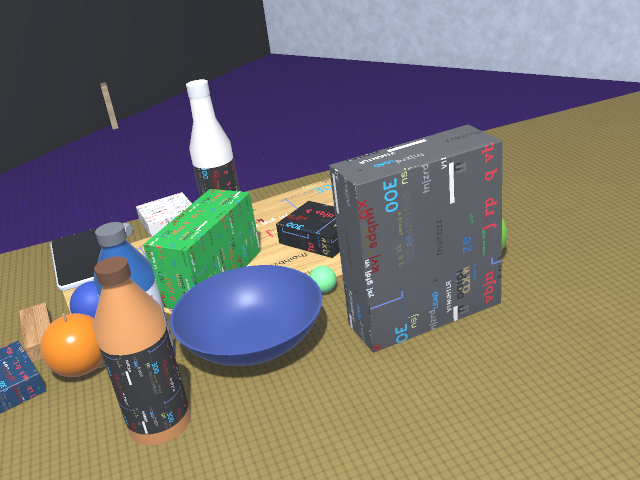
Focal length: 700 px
What distance separates the block at (x=34, y=328) from the camera? Reply in plain English. About 874 mm.
Distance of the ball at (x=324, y=278) from camera < 350 mm? no
I need to know which is nearer the camera, pixel (x=13, y=360) or pixel (x=513, y=229). Reply in plain English. It looks like pixel (x=13, y=360) is nearer.
Judging from the image, how far is the ball at (x=324, y=278) from the block at (x=34, y=328)? Reply in plain English. It comes to 365 mm.
